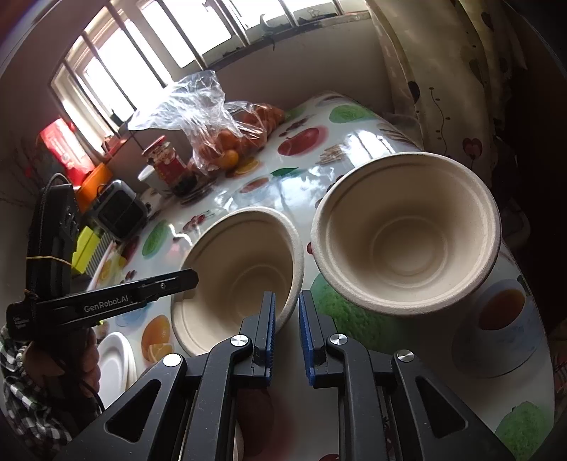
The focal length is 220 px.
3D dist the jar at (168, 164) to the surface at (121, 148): 0.460 m
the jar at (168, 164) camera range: 0.384 m
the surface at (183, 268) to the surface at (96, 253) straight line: 0.599 m
